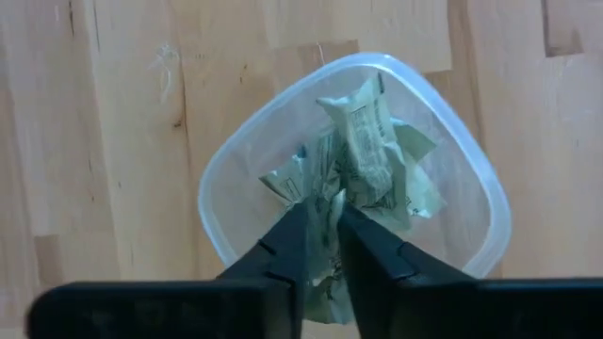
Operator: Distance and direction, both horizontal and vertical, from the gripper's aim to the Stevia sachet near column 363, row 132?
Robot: Right: 0.010 m, then up: 0.032 m.
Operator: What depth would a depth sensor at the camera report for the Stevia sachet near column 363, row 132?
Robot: 0.099 m.
